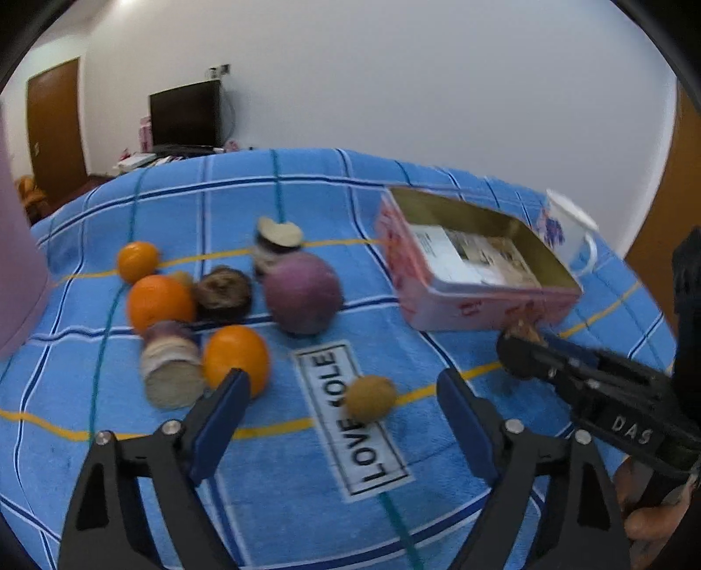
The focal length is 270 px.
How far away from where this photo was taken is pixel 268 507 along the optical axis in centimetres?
9.4

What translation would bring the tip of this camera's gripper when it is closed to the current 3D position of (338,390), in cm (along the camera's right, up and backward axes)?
(-0.2, -1.8, -1.8)

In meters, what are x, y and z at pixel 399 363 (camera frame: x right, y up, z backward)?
(0.037, -0.041, -0.167)

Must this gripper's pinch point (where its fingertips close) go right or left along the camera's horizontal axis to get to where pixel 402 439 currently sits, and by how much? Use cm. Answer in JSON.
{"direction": "right", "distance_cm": 3.3}

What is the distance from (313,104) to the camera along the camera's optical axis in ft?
3.615

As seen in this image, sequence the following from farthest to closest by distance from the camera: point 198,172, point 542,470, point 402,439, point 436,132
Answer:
point 436,132
point 198,172
point 402,439
point 542,470

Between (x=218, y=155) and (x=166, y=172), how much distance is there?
0.063m

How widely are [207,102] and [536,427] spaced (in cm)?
184.7

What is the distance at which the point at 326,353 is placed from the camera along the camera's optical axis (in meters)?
0.166

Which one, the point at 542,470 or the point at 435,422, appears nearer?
the point at 542,470

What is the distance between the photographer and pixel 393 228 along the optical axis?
0.738 ft

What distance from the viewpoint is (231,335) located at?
0.131 meters

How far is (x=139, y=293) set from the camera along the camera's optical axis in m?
0.126

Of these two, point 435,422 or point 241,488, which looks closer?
point 241,488

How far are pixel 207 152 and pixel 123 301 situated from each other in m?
1.572

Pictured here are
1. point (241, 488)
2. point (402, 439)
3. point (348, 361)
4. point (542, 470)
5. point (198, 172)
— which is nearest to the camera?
point (542, 470)

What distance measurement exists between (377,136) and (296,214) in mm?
1128

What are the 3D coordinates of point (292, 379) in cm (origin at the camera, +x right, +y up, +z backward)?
(-2.9, -4.6, -15.0)

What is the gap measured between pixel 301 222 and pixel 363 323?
13.0 cm

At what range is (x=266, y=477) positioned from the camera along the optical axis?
10.5 centimetres

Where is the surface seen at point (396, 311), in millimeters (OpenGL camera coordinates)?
(41, -9, -202)

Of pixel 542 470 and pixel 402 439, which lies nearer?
pixel 542 470

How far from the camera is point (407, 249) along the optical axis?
198mm

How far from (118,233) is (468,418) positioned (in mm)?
314

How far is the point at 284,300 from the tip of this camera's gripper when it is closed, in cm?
5.1

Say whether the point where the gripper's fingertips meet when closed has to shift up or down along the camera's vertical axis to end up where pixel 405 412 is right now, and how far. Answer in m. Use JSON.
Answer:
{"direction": "down", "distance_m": 0.030}

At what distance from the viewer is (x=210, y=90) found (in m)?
1.058
